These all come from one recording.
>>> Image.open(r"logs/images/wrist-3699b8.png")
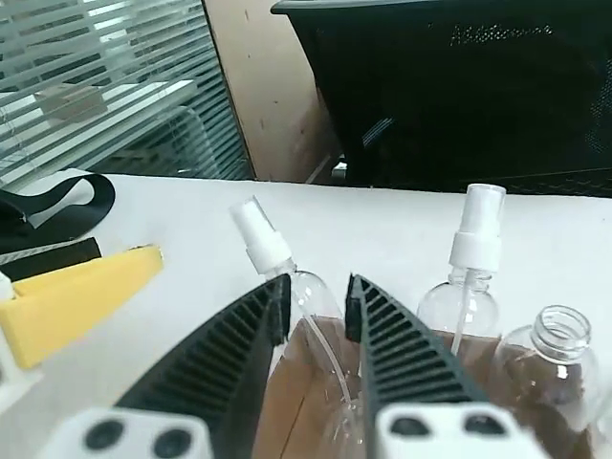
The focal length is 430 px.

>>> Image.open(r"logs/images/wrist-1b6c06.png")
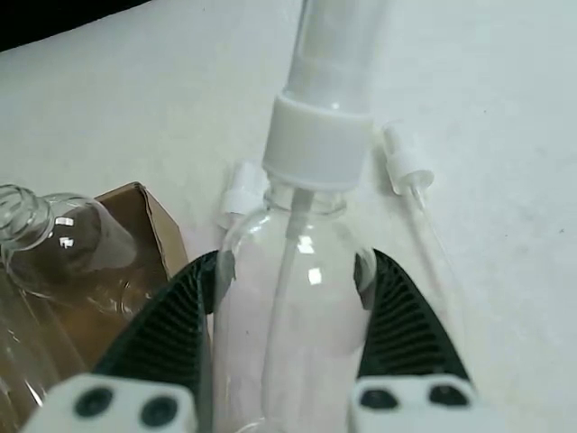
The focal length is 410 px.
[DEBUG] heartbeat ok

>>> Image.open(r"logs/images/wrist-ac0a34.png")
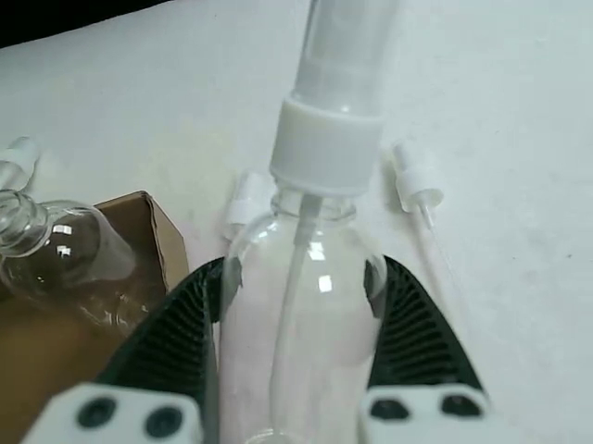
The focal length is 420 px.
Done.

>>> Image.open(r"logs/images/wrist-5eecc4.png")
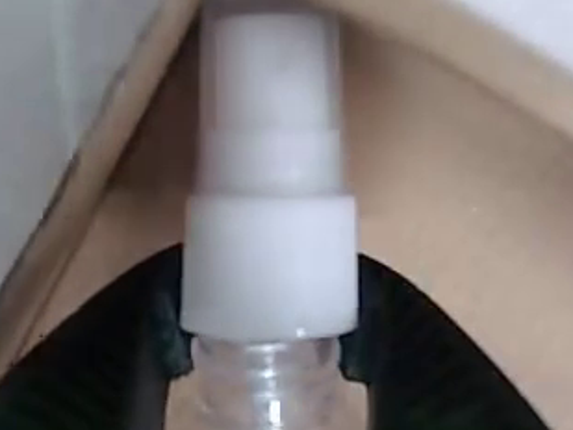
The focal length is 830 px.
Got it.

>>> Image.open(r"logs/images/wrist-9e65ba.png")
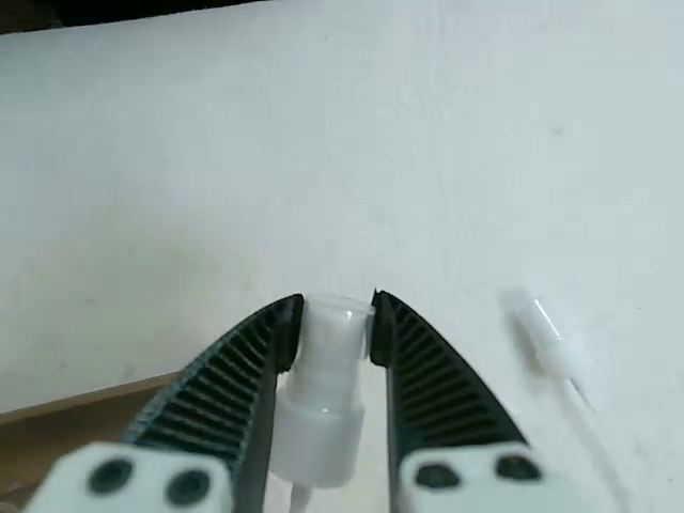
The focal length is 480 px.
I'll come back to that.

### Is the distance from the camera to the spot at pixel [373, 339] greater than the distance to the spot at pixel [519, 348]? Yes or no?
no

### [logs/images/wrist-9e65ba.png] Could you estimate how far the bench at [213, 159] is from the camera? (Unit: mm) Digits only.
303

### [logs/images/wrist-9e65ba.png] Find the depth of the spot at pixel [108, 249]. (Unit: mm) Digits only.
291

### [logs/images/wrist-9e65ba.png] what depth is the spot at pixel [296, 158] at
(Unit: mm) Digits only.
301

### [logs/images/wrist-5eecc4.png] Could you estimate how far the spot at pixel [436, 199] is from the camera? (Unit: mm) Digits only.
145

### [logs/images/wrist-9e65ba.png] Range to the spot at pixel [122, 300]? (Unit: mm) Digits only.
284

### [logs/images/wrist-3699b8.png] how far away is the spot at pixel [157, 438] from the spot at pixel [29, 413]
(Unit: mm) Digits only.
325

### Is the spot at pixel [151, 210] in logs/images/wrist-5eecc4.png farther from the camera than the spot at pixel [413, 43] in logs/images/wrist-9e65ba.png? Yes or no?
no

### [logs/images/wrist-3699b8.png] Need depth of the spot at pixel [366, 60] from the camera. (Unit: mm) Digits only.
532

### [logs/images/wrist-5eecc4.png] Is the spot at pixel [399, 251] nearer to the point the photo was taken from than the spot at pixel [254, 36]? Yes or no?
no

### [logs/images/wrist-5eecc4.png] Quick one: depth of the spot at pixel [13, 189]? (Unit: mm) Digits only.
155

